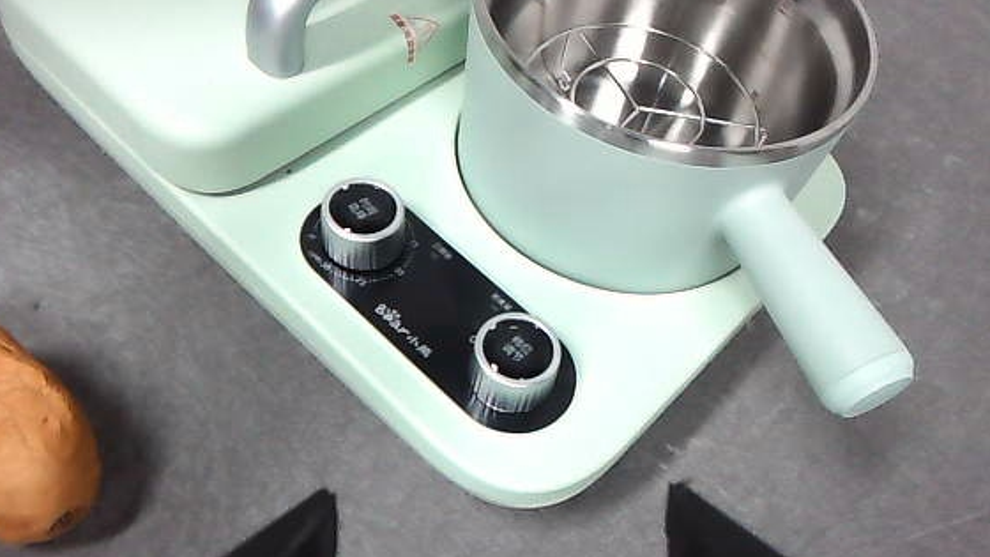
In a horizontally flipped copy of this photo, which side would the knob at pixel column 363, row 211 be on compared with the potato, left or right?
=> left
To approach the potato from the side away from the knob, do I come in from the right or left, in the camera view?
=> left
